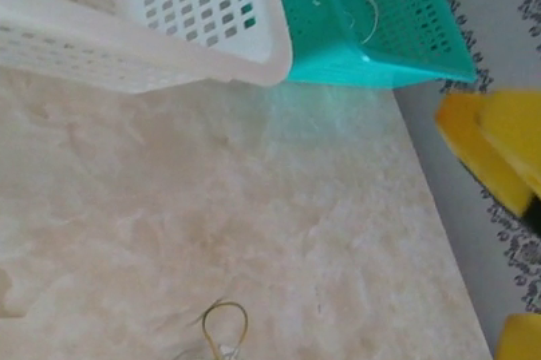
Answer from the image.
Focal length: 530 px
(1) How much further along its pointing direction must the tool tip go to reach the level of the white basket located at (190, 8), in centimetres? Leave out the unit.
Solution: 28.5
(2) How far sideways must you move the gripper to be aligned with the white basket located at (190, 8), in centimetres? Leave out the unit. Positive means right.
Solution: -2.8
